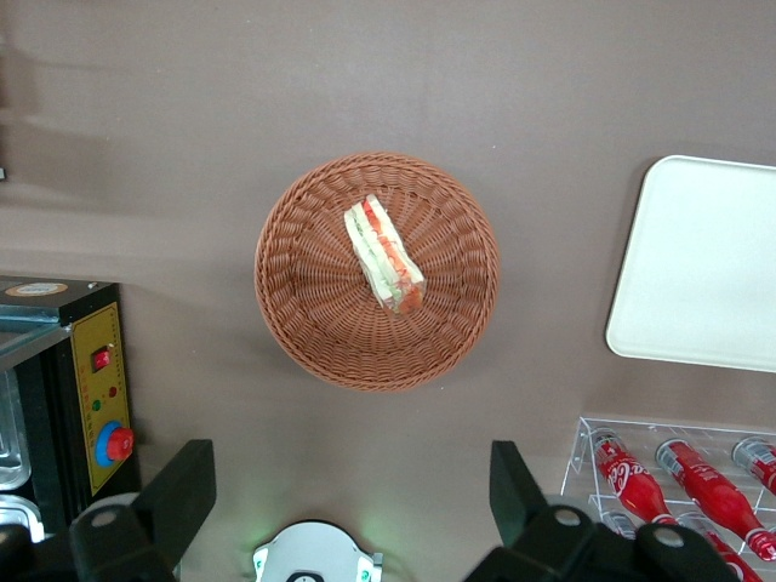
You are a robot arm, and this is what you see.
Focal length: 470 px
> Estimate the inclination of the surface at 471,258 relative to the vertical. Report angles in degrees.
36 deg
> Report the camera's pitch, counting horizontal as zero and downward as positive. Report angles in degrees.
75 deg
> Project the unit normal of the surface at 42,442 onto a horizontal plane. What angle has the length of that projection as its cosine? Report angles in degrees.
81 deg
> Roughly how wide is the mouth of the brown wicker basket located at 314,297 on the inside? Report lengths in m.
0.274 m
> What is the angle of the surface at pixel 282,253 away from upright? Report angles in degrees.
32 deg
